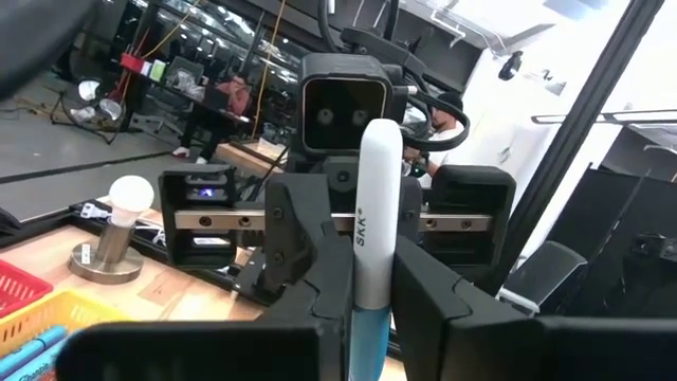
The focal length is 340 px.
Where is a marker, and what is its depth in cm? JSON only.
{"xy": [379, 176], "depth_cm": 8.5}
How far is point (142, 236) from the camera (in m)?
0.62
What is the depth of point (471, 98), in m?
4.02
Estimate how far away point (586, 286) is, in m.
2.19
